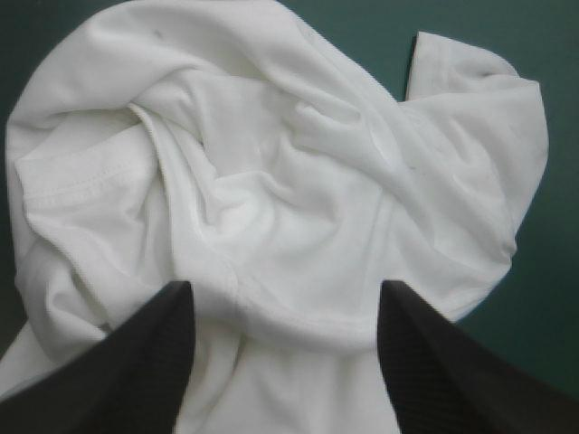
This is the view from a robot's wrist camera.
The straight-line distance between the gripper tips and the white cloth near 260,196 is thirteen centimetres.
